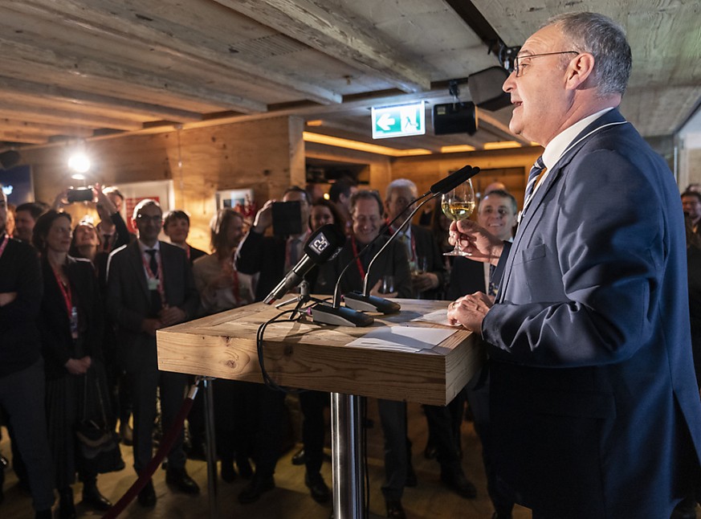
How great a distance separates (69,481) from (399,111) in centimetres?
364

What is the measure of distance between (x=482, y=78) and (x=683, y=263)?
2.90m

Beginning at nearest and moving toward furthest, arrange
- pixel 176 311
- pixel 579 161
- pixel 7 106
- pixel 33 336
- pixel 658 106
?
pixel 579 161 → pixel 33 336 → pixel 176 311 → pixel 7 106 → pixel 658 106

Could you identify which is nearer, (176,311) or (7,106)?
(176,311)

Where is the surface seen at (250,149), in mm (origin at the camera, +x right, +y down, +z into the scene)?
(-993, -1084, 5215)

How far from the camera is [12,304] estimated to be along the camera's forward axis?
99.3 inches

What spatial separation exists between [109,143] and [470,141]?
5.16 meters

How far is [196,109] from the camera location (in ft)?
16.6

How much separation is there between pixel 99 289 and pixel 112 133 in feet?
9.84

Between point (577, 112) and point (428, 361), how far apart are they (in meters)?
0.64

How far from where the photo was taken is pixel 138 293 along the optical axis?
308 centimetres

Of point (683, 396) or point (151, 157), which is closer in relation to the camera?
point (683, 396)

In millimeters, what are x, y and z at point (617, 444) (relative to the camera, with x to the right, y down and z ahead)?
(519, 359, 1022)

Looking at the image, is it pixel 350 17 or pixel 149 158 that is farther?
pixel 149 158

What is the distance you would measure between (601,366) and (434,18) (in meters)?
2.49

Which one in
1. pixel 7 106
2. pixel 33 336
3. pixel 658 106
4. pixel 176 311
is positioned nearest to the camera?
pixel 33 336

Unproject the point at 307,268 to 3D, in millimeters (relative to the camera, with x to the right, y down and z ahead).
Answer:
(-105, 22, 1282)

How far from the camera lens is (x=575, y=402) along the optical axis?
1.05 metres

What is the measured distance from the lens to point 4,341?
8.13 ft

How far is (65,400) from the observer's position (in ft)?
9.08

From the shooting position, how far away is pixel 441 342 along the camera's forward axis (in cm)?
98

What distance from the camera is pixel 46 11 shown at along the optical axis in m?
2.43

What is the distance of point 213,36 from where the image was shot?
3.07 metres
